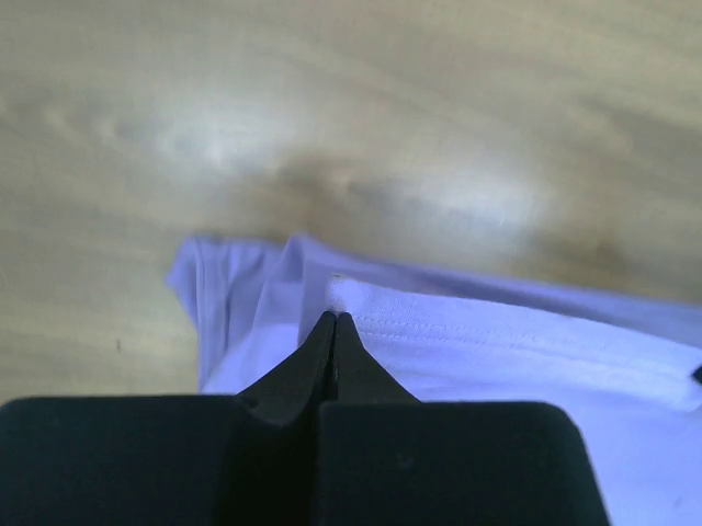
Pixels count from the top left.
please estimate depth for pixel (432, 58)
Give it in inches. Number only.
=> 8.5
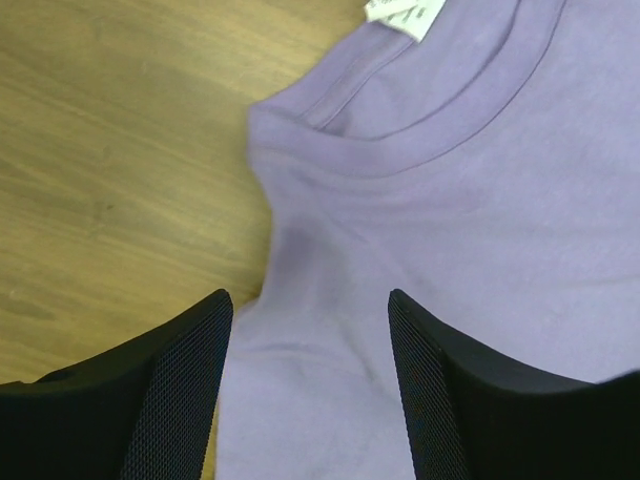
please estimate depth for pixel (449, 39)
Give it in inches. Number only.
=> 7.8
